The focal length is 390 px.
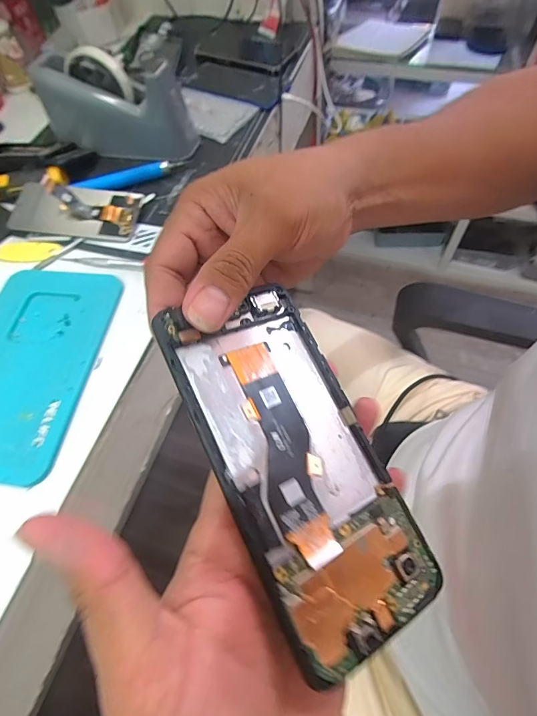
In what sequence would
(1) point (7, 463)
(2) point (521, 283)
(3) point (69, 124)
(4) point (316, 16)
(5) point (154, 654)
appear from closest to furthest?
1. (5) point (154, 654)
2. (1) point (7, 463)
3. (3) point (69, 124)
4. (4) point (316, 16)
5. (2) point (521, 283)

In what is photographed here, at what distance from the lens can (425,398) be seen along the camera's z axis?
477 mm

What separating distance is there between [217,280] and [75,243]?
371mm

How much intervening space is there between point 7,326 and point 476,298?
1.779 ft

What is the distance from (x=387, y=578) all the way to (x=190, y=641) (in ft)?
0.266

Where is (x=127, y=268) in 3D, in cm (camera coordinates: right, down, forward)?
(-15.7, -10.0, 43.7)

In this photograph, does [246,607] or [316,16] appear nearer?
[246,607]

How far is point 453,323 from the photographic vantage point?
48.9cm

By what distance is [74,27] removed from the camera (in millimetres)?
682

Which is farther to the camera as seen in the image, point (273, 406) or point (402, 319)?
point (402, 319)

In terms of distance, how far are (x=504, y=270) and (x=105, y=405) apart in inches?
52.76

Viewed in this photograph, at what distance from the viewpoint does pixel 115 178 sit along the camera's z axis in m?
0.500

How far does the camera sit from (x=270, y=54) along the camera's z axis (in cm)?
68.9

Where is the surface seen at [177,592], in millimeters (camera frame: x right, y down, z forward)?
(-33, 84, 140)

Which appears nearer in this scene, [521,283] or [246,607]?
[246,607]

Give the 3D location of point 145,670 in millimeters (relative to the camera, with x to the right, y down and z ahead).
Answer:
(-36, 91, 115)

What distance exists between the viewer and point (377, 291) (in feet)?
4.392

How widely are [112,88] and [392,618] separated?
0.602 meters

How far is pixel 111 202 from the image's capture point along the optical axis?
485mm

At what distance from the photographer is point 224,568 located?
5.78 inches

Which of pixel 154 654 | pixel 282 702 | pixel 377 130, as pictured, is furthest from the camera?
pixel 377 130

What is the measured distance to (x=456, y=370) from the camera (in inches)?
45.66

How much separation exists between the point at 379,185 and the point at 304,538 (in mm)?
202
